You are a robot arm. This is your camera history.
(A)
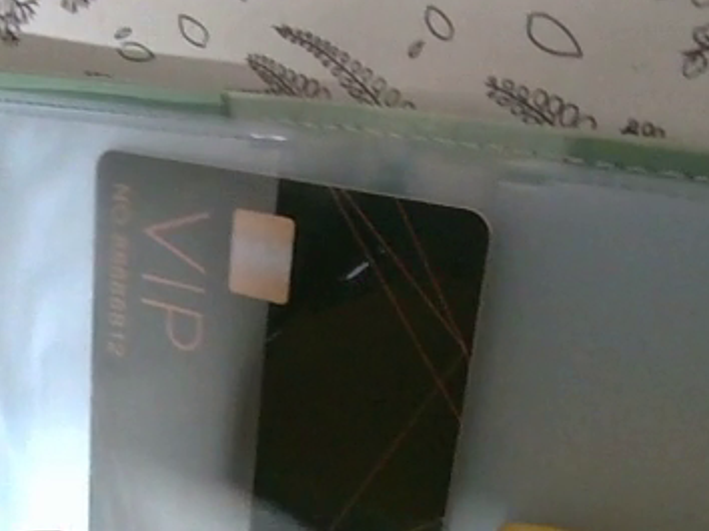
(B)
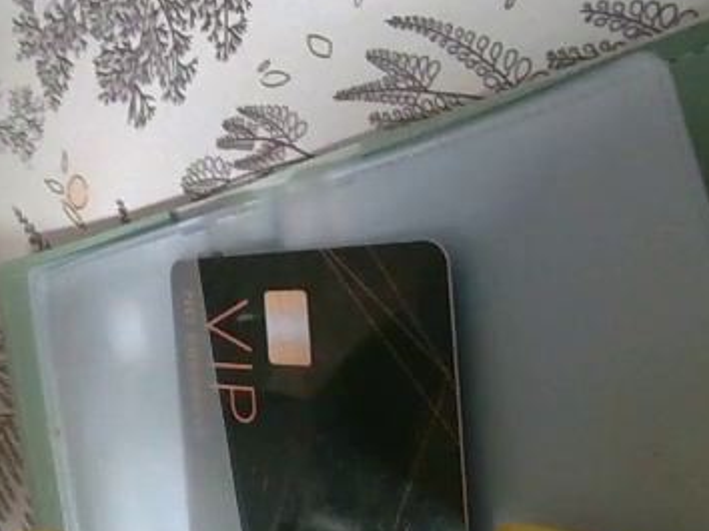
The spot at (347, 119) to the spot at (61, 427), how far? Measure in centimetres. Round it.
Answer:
10
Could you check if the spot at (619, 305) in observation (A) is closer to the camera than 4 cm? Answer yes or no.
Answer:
no
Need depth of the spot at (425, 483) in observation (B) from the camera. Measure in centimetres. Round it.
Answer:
10
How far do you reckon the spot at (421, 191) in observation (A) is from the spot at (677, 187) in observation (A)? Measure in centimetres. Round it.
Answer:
3
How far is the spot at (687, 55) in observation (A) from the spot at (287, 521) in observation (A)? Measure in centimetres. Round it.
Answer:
8
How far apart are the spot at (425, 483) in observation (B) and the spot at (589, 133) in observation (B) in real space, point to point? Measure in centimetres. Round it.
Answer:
5
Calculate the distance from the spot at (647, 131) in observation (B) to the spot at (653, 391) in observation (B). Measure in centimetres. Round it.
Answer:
3
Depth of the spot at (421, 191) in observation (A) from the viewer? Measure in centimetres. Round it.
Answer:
9
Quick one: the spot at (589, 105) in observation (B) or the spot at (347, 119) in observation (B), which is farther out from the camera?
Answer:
spot at (347, 119) in observation (B)
